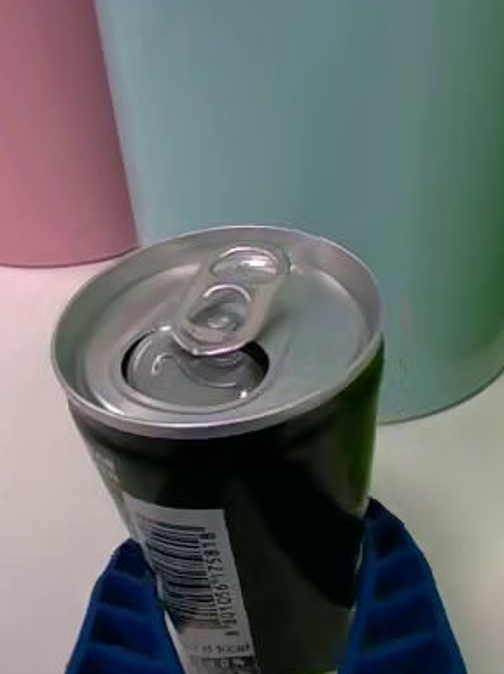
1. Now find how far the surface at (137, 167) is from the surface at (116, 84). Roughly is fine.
1 inch
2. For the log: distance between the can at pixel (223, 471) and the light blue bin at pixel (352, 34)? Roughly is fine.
4 inches
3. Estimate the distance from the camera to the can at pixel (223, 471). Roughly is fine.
4 inches
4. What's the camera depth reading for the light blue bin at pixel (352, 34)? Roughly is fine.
6 inches
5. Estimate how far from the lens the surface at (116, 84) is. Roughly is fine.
8 inches
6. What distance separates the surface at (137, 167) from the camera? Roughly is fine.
8 inches
